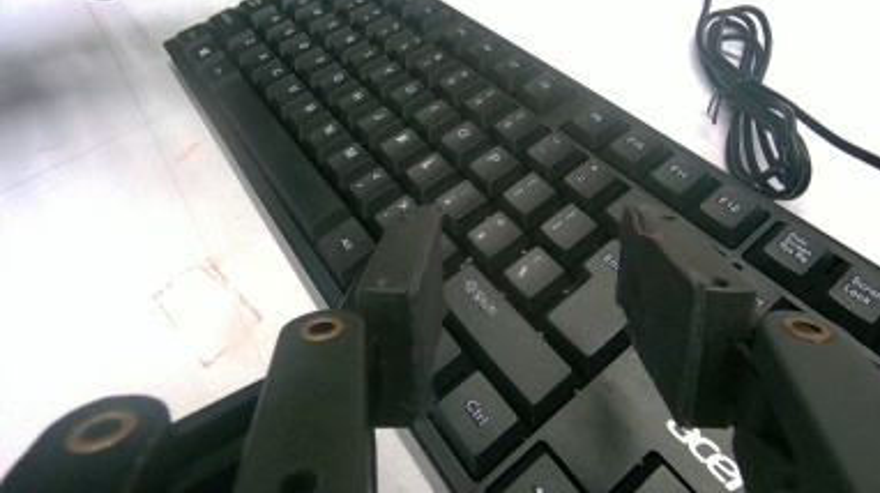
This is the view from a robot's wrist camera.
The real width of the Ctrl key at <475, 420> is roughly 0.8 inches.
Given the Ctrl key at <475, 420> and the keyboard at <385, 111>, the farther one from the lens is the keyboard.
